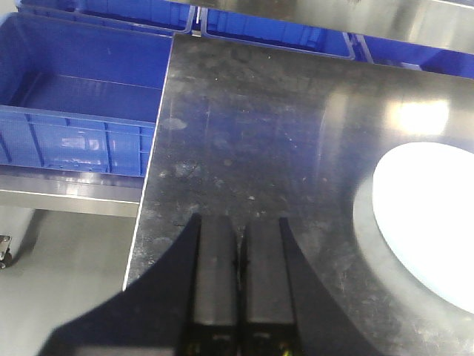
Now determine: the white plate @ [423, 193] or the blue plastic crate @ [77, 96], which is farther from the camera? blue plastic crate
